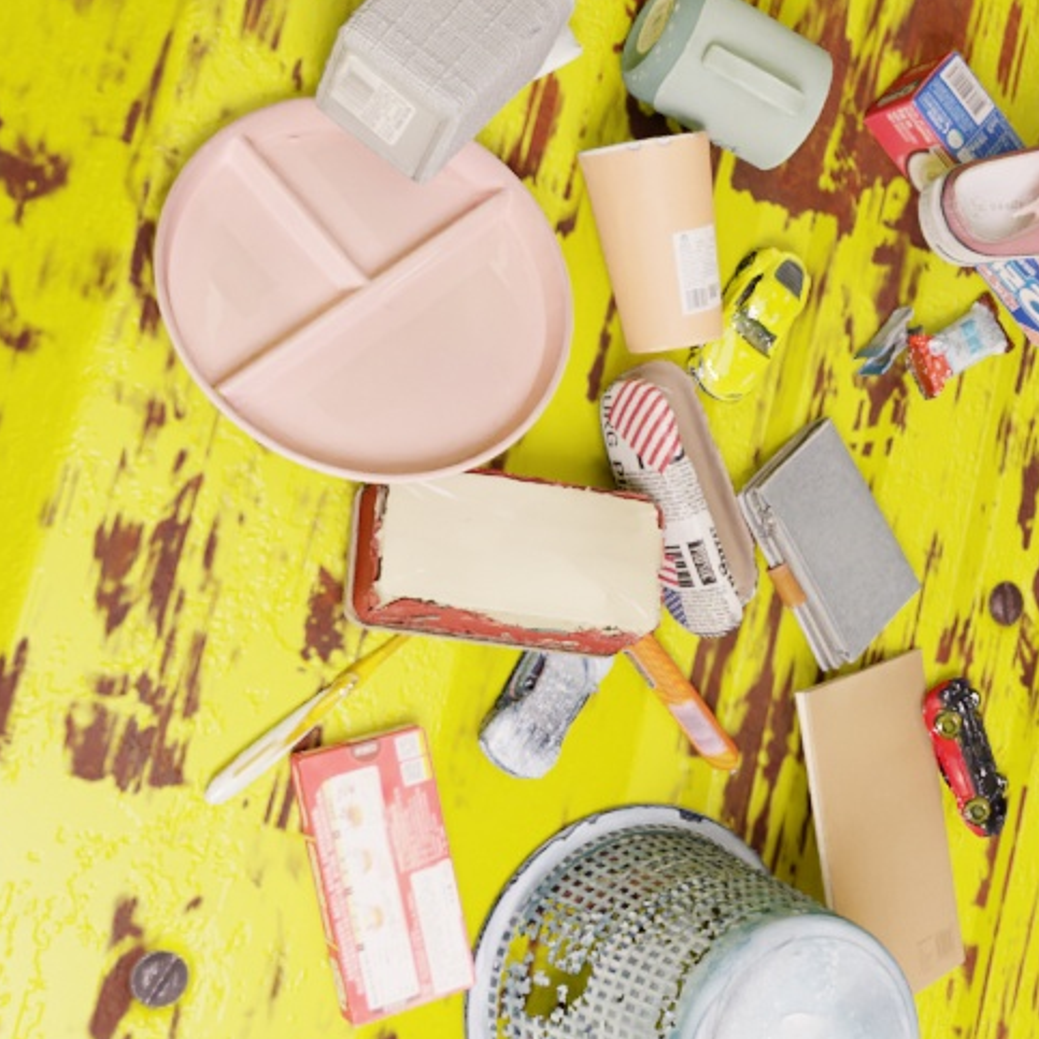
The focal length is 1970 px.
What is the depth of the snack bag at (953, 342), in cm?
129.9
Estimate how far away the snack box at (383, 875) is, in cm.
109.5
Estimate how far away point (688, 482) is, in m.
1.127
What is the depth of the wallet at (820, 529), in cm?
123.6
